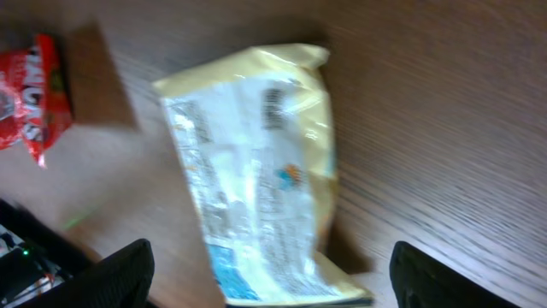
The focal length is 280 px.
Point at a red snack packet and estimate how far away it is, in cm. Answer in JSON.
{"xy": [35, 107], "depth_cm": 24.7}
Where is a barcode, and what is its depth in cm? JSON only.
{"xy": [274, 121], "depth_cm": 16.4}
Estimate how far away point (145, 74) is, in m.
0.230
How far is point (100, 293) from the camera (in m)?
0.067
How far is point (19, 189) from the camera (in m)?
0.434
